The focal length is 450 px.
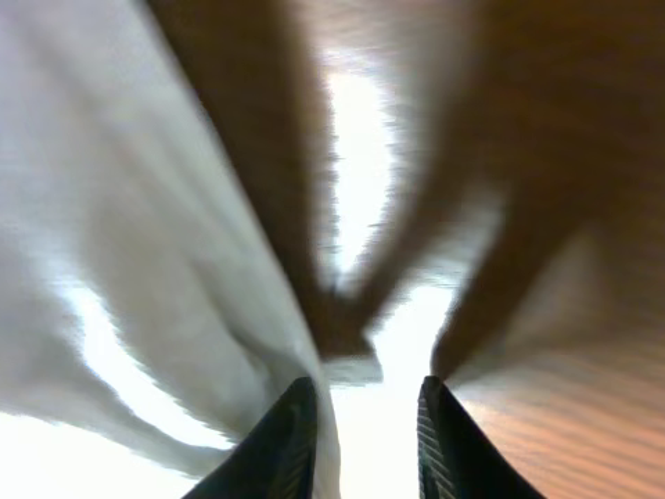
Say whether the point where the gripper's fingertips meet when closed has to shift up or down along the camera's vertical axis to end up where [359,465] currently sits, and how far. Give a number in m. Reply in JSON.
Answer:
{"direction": "down", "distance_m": 0.025}

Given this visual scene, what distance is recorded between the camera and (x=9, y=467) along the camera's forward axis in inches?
6.12

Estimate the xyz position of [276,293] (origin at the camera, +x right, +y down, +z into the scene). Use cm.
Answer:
(-1.2, 0.9, 9.7)

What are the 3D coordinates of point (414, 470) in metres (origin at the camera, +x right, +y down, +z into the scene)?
(0.022, 0.058, 0.117)

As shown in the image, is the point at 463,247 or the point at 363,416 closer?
the point at 463,247

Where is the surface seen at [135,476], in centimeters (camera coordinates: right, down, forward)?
(-6.0, 6.9, 14.2)

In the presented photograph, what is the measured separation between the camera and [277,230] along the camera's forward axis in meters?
0.090

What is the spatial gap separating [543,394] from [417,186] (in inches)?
2.06

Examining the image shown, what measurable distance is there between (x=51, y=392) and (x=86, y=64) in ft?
0.308

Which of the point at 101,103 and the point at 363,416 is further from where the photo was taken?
the point at 363,416

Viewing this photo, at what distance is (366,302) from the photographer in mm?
92

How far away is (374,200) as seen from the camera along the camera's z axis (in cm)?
7.9

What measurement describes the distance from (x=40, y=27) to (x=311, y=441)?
0.086m

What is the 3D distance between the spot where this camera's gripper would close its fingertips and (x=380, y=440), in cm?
2.5

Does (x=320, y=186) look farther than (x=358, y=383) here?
No

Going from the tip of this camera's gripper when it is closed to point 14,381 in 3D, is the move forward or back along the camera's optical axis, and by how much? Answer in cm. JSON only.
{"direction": "forward", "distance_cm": 3.6}

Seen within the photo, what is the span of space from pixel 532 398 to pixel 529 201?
0.150 ft

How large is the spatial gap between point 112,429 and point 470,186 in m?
0.120

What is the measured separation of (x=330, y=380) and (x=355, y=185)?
0.052 m

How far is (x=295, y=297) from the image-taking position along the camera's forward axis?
98 millimetres

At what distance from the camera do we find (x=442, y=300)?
8.6 centimetres

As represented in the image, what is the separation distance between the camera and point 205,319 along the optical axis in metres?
0.105

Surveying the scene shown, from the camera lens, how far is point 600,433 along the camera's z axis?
0.090 meters

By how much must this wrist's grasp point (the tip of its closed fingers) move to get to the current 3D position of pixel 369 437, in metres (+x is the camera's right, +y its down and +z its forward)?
(0.002, 0.014, 0.021)

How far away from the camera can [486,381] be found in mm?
93
